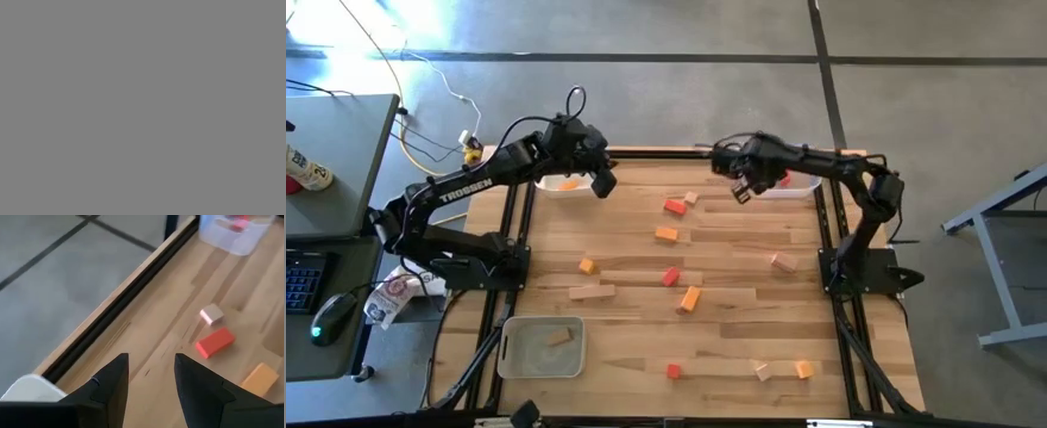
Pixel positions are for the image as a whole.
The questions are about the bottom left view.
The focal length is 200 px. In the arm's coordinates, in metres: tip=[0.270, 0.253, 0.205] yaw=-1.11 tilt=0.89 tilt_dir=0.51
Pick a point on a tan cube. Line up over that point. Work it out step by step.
Tan cube: pixel (211, 314)
Where the gripper would land: (151, 417)
Error right in the picture ≈ 0.114 m
Error up in the picture ≈ 0.169 m
Picture right, in the arm's axes = (cos(yaw), sin(yaw)) = (cos(-1.11), sin(-1.11)) = (0.445, -0.896)
Picture up, in the arm's axes = (-sin(yaw), cos(yaw)) = (0.896, 0.445)
Move = error right · picture right + error up · picture up = 0.114 · (0.445, -0.896) + 0.169 · (0.896, 0.445) = (0.202, -0.027) m
New position = tip + move = (0.270, 0.253) + (0.202, -0.027) = (0.472, 0.226) m
Distance to move = √(0.202² + (-0.027)²) = 0.204 m
Lined up before the move (within 0.02 m)? 0.204 ≥ 0.02, so no
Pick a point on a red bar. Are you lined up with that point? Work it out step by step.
Red bar: pixel (214, 342)
Where the gripper would land: (151, 417)
Error right in the picture ≈ 0.109 m
Error up in the picture ≈ 0.113 m
Picture right, in the arm's axes = (cos(yaw), sin(yaw)) = (cos(-1.11), sin(-1.11)) = (0.445, -0.896)
Picture up, in the arm's axes = (-sin(yaw), cos(yaw)) = (0.896, 0.445)
Move = error right · picture right + error up · picture up = 0.109 · (0.445, -0.896) + 0.113 · (0.896, 0.445) = (0.150, -0.047) m
New position = tip + move = (0.270, 0.253) + (0.150, -0.047) = (0.420, 0.206) m
Distance to move = √(0.150² + (-0.047)²) = 0.157 m
Lined up (within 0.02 m)? 0.157 ≥ 0.02, so no
